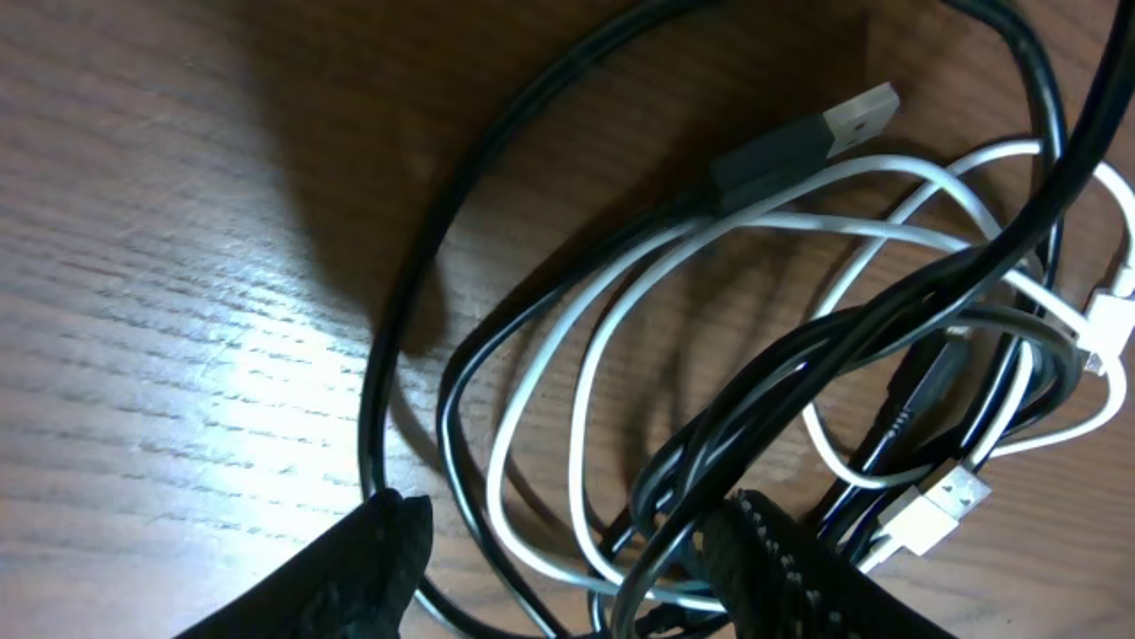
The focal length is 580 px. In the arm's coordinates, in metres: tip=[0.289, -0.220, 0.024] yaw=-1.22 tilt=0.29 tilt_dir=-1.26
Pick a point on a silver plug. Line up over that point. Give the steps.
Silver plug: pixel (864, 114)
Going straight down, the gripper lands at: (526, 418)
Gap right in the image ≈ 0.067 m
Gap up in the image ≈ 0.060 m
Image right, in the arm's axes = (cos(yaw), sin(yaw)) = (cos(-1.22), sin(-1.22)) = (0.344, -0.939)
Image up, in the arm's axes = (-sin(yaw), cos(yaw)) = (0.939, 0.344)
Move = gap right · image right + gap up · image up = 0.067 · (0.344, -0.939) + 0.060 · (0.939, 0.344) = (0.079, -0.042) m
New position = tip + move = (0.289, -0.220) + (0.079, -0.042) = (0.368, -0.262) m
Length of the move = √(0.079² + (-0.042)²) = 0.089 m
Already lined up (within 0.02 m)? 0.089 ≥ 0.02, so no
